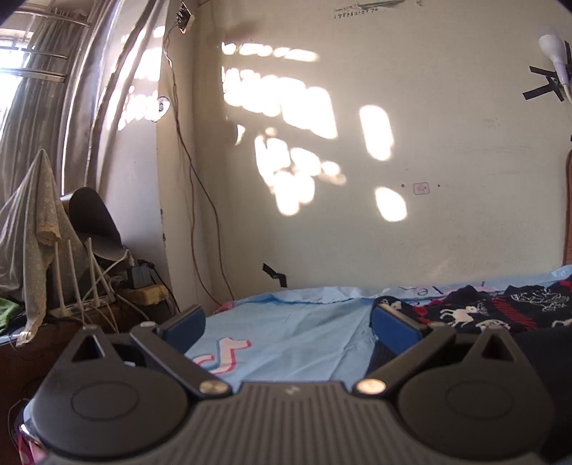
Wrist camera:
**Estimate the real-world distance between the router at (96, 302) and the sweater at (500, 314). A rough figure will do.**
28 inches

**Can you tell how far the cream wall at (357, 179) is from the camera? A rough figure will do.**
22 inches

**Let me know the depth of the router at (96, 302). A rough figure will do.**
18 inches

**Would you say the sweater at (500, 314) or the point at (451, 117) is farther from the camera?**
the point at (451, 117)

